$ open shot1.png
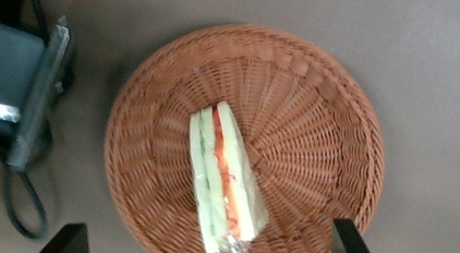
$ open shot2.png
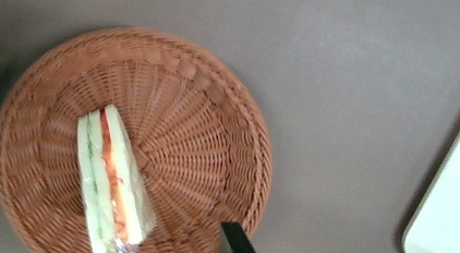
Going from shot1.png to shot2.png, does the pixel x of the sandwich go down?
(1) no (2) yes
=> 2
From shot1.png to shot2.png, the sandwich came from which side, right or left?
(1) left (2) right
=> 2
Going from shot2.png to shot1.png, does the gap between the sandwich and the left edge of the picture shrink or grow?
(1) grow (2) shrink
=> 1
